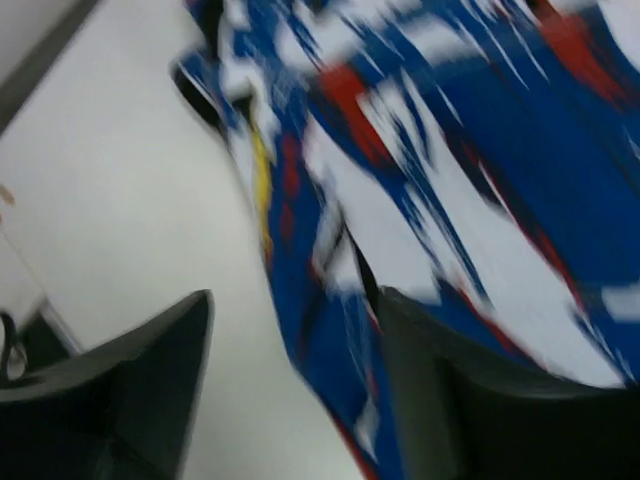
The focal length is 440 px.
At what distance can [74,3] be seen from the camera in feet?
1.250

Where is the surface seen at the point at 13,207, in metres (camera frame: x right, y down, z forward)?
(-0.258, -0.028, 0.363)

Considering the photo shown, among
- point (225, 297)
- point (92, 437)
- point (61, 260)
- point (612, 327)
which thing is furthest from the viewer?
point (61, 260)

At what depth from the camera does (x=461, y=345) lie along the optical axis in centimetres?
9.4

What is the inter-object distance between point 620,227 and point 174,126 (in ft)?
0.949

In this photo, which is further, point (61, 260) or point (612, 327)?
point (61, 260)

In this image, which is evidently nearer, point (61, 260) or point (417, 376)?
point (417, 376)

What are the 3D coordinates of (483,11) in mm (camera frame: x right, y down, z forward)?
(97, -137, 265)

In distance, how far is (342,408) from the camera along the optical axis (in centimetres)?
25.6

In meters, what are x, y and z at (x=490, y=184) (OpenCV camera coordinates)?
(0.095, -0.031, 0.247)

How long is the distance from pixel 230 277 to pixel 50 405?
23.5 centimetres

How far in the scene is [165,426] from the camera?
105mm

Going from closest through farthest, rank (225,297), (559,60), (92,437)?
(92,437)
(559,60)
(225,297)

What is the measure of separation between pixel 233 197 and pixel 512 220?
175mm

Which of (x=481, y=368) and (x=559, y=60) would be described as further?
(x=559, y=60)

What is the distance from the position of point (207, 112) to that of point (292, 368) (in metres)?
0.186

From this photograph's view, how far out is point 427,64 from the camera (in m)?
0.269

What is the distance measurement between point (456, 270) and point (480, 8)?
158 mm

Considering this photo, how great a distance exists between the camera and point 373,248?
0.862ft

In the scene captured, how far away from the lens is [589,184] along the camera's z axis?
23.1 centimetres

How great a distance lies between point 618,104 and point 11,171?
444 mm

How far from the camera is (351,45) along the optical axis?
28.7cm

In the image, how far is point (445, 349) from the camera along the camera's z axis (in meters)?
0.091
